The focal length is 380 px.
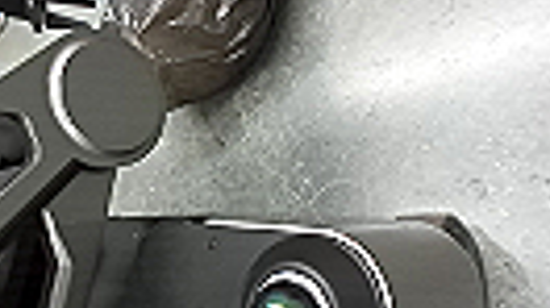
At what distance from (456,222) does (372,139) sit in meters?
0.183

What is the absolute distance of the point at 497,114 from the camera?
43.0cm

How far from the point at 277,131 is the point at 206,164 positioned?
6.54 inches

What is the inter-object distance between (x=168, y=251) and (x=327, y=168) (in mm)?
295

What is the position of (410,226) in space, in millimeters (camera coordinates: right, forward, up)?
(97, 269, -52)

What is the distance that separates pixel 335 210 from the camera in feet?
1.720

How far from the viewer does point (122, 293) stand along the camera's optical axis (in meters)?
0.381

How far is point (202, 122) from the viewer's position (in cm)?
73.3

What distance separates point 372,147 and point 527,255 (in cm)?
21.2

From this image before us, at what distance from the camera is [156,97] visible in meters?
0.336

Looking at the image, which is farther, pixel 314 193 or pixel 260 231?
pixel 314 193

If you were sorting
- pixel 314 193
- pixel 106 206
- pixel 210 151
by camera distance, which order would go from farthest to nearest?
pixel 210 151, pixel 314 193, pixel 106 206

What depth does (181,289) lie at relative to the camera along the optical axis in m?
0.279

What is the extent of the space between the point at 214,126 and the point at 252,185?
154 mm

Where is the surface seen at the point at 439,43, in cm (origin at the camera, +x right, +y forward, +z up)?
(21.4, 49.1, 14.4)

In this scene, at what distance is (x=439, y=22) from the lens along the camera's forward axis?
1.630 ft

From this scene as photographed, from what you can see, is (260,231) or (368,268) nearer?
(368,268)

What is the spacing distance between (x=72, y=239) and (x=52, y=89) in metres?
0.115

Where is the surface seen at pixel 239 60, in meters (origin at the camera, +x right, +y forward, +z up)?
(-0.058, 0.614, 0.153)

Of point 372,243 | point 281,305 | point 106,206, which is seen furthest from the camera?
point 106,206

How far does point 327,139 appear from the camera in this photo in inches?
21.95

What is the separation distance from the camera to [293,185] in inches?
22.62
